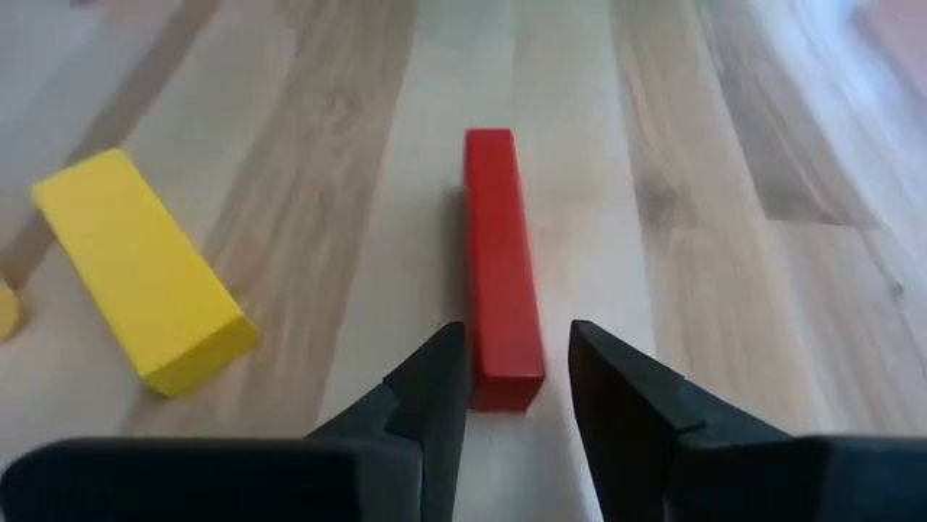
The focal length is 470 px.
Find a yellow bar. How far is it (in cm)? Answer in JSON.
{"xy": [184, 331], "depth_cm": 10.9}
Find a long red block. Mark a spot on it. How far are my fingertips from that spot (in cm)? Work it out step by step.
Where the fingertips would meet: pixel (516, 344), depth ≈ 10.9 cm
Long red block: pixel (507, 324), depth ≈ 10.6 cm
Forward = object depth − fingertip depth = 10.6 − 10.9 = -0.3 cm
Right of the fingertips ≈ -0.2 cm
Down from the fingertips ≈ -0.5 cm
Straight-line distance = √(forward² + right² + down²) = √((-0.3)² + (-0.2)² + (-0.5)²) = 0.6 cm
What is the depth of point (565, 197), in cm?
15.8
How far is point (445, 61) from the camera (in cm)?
19.6
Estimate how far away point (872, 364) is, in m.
0.130
